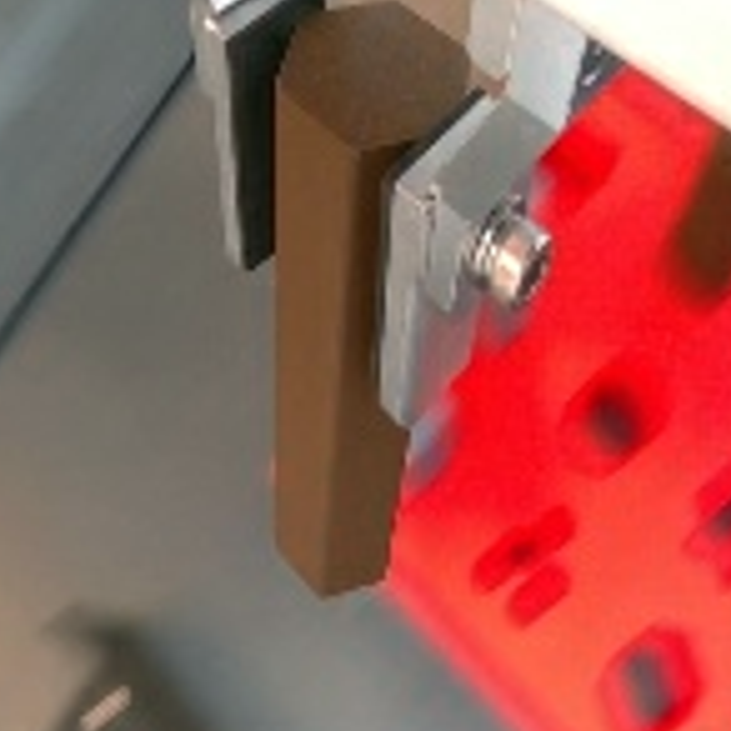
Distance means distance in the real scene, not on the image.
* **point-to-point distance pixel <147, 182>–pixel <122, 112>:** 4 cm
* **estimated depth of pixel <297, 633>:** 43 cm
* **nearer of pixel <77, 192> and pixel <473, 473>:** pixel <473, 473>
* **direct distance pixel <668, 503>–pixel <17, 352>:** 39 cm
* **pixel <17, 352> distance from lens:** 50 cm
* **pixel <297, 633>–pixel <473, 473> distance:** 12 cm
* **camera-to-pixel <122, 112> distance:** 51 cm
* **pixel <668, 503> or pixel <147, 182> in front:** pixel <668, 503>
